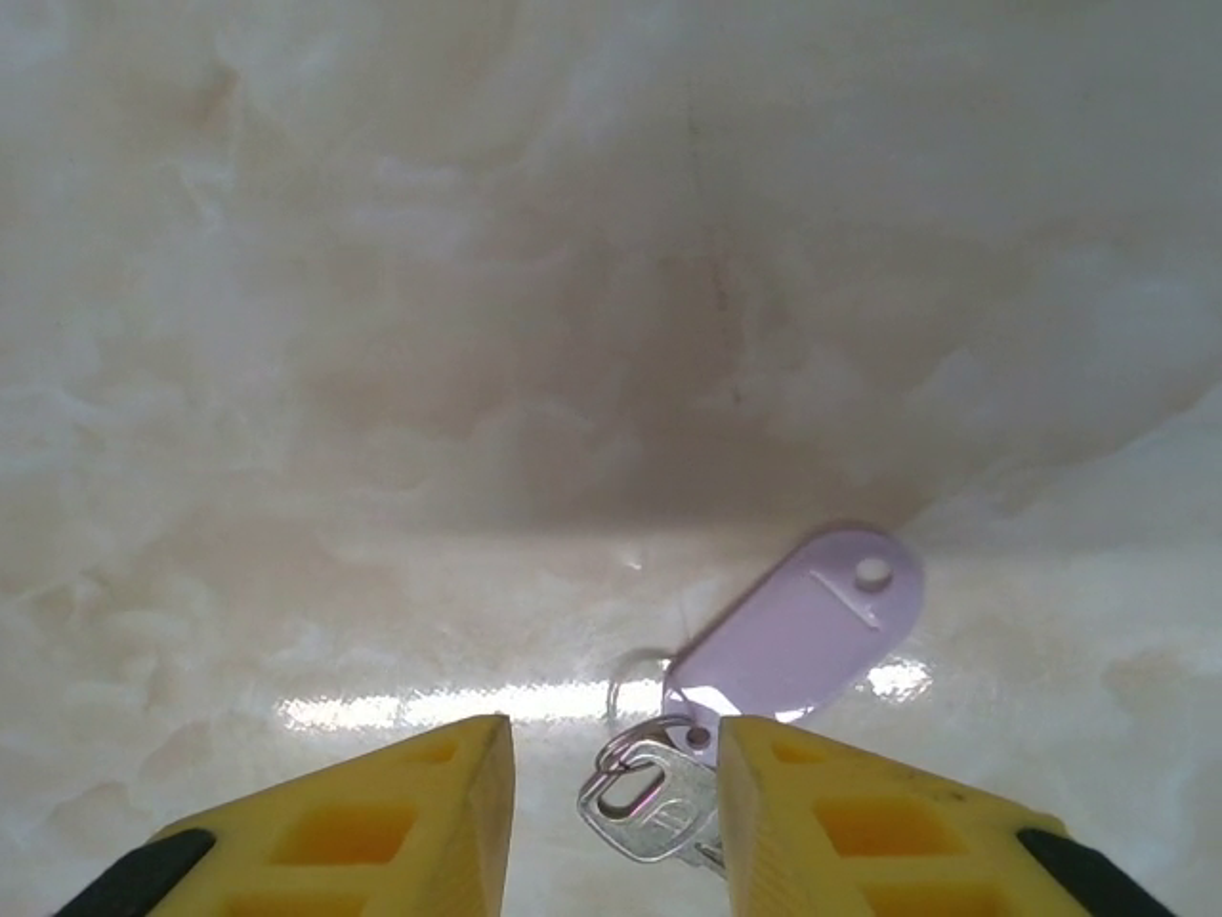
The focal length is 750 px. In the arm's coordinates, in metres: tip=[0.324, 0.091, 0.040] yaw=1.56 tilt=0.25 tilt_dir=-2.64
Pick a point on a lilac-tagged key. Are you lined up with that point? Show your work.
Lilac-tagged key: pixel (650, 807)
Where the gripper would land: (639, 635)
Gap right in the picture ≈ 0.002 m
Gap up in the picture ≈ -0.033 m
Picture right, in the arm's axes = (cos(yaw), sin(yaw)) = (cos(1.56), sin(1.56)) = (0.011, 1.000)
Picture up, in the arm's axes = (-sin(yaw), cos(yaw)) = (-1.000, 0.011)
Move = gap right * picture right + gap up * picture up = 0.002 * (0.011, 1.000) + (-0.033) * (-1.000, 0.011) = (0.033, 0.002) m
New position = tip + move = (0.324, 0.091) + (0.033, 0.002) = (0.357, 0.093) m
Distance to move = sqrt(0.033^2 + 0.002^2) = 0.033 m
Lined up (within 0.02 m)? 0.033 >= 0.02, so no
